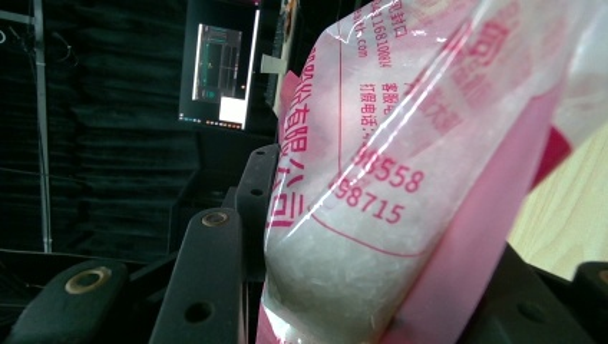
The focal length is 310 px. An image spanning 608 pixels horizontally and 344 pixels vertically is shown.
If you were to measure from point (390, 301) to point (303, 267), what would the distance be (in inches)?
0.78

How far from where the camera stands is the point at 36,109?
6.719ft

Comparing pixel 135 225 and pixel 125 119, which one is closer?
pixel 125 119

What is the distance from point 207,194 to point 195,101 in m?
0.576

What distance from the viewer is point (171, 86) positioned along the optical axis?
6.573ft

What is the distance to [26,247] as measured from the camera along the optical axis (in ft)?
7.731

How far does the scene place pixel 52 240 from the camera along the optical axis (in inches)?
91.53

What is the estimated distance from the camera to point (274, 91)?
1451 mm

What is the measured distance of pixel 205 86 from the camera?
1.710m

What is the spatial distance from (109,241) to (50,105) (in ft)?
3.393

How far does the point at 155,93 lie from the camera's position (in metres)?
2.020

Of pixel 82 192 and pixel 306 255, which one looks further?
pixel 82 192

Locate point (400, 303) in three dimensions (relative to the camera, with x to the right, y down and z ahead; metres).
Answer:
(0.021, 0.028, 0.065)

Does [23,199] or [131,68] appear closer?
[131,68]

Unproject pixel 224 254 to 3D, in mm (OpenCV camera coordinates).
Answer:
(-17, 18, 66)

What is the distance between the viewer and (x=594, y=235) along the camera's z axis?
0.672ft

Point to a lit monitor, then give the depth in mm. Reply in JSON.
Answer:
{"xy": [218, 73], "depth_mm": 1689}

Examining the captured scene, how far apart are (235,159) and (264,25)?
2.573 ft
